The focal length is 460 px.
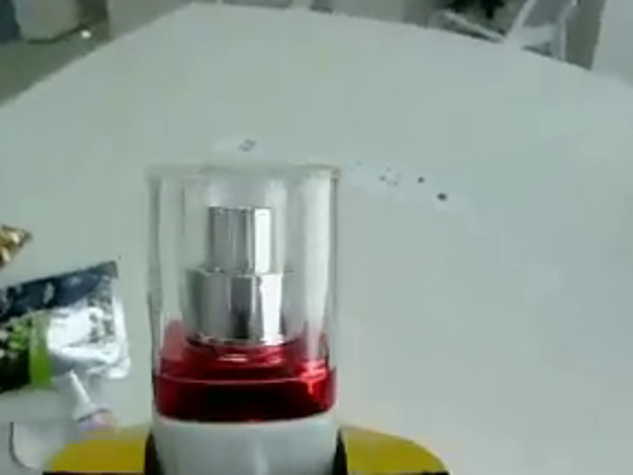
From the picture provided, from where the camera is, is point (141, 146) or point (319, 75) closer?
point (141, 146)

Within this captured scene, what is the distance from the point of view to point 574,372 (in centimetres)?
31.9

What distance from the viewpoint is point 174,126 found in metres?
0.572

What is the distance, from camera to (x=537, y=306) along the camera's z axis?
14.49 inches

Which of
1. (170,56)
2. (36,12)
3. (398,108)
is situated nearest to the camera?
(398,108)

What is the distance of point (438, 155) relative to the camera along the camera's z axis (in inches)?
20.90

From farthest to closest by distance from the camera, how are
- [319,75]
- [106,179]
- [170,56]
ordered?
[170,56] → [319,75] → [106,179]

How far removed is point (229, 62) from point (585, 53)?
93.05 inches

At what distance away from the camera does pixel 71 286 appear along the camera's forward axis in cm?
36.2

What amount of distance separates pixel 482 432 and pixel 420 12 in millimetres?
2523

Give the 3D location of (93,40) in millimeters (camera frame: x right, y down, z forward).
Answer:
(-1643, -1498, 3000)

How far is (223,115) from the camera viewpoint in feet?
1.941

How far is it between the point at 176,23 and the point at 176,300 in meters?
1.015

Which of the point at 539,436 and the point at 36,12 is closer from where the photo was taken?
the point at 539,436

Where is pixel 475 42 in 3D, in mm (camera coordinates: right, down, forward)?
(335, -389, 855)

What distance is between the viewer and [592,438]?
0.276 meters

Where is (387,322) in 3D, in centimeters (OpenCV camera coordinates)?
(5.6, 6.5, 35.5)

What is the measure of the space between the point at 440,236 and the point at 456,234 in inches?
0.65

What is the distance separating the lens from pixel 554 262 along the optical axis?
0.406 metres

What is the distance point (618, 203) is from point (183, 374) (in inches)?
22.20

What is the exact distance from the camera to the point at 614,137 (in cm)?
60.4

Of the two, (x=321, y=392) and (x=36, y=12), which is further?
(x=36, y=12)

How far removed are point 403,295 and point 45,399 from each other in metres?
0.290
